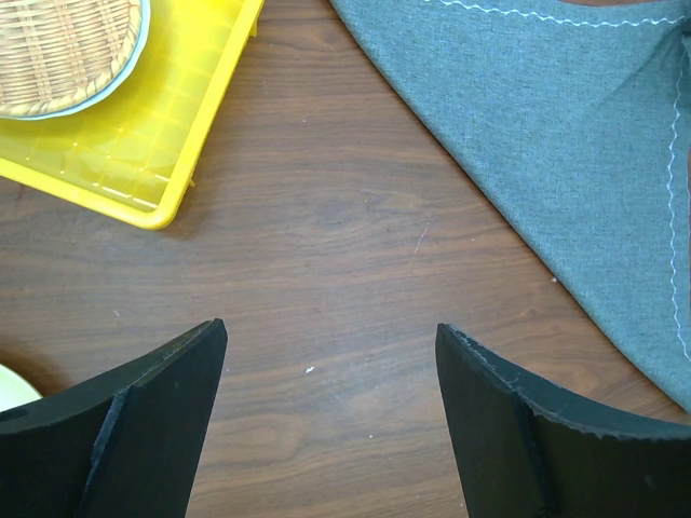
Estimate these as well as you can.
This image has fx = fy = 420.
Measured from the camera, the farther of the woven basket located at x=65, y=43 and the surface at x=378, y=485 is the surface at x=378, y=485.
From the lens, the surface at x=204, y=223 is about 37.3cm away.
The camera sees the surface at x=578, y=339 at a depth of 45.5cm.
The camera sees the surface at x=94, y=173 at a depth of 35.2cm.
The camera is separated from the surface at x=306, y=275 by 39.2cm.
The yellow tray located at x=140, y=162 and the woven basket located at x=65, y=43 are 9.9cm apart.
